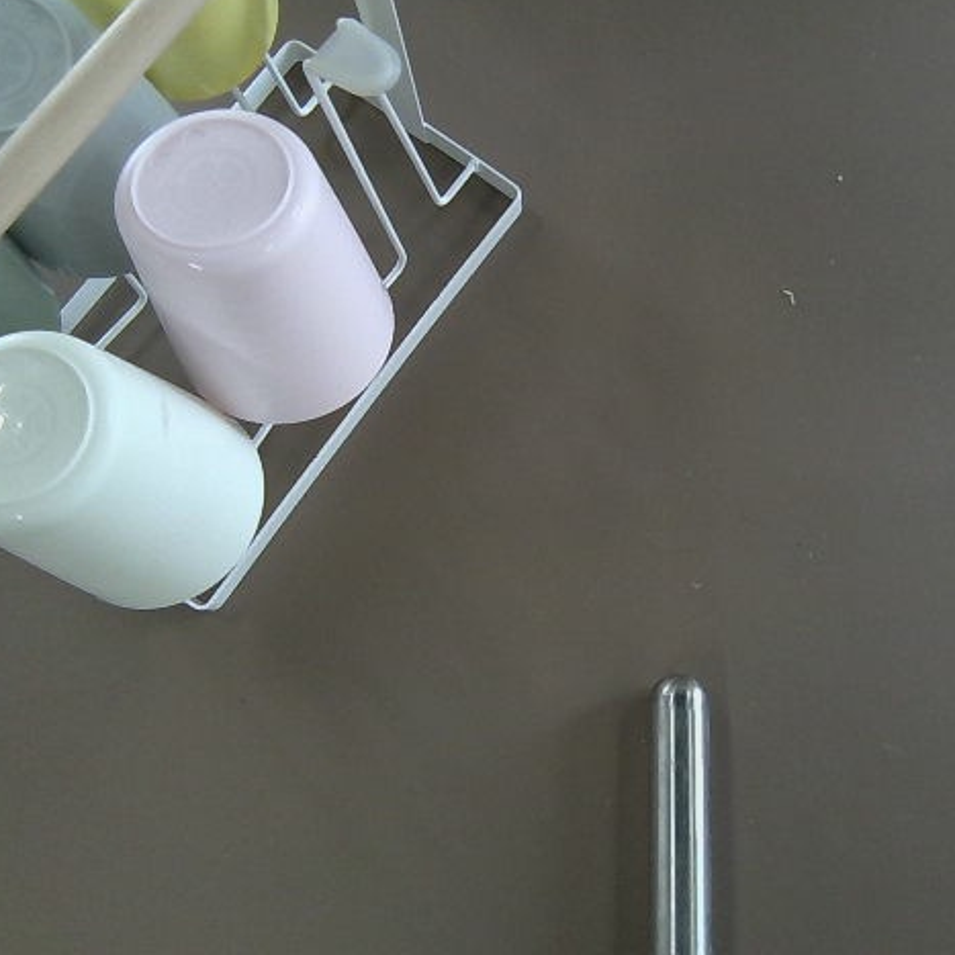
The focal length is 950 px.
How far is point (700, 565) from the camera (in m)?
0.413
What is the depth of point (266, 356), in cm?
29.5
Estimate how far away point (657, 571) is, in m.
0.412
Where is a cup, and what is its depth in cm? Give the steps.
Location: (80, 463)
Endpoints: (39, 565), (141, 371)
Apparent span = sqrt((141 - 39)^2 + (565 - 371)^2) = 219 px
Physical span ≈ 6.2 cm
Distance = focal length * physical span / apparent span = 950 * 6.2 / 219 = 26.9 cm
